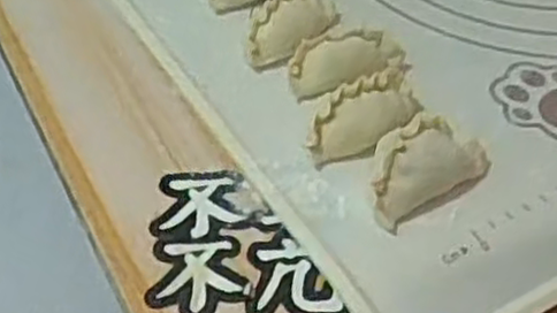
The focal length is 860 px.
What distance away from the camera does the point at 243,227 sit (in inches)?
13.53

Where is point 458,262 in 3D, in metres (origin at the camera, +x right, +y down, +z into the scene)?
(0.070, 0.041, 0.337)

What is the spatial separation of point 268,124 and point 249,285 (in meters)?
0.084

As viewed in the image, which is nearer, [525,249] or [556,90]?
[525,249]

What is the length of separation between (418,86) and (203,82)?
0.101 m

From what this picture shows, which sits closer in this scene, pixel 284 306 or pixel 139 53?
pixel 284 306

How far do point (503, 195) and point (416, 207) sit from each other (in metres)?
0.040

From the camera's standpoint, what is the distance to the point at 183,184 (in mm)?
356

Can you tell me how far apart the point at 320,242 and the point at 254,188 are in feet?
0.122

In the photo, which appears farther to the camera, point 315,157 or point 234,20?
point 234,20

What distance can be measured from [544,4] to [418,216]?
17.4 centimetres

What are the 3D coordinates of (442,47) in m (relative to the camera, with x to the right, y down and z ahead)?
(0.081, -0.054, 0.429)

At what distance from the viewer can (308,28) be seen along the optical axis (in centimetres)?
41.8

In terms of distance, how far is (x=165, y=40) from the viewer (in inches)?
16.46

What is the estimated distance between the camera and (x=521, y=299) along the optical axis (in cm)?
33.5

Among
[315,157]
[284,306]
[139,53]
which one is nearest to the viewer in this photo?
[284,306]

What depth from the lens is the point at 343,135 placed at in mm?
368

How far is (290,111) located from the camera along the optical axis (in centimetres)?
38.9

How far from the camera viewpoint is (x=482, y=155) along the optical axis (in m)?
0.373

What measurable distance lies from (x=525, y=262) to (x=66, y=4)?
254mm

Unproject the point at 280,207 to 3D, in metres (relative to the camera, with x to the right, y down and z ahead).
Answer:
(0.001, 0.021, 0.348)

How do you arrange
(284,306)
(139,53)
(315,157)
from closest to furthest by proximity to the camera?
(284,306) → (315,157) → (139,53)

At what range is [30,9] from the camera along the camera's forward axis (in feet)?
1.410
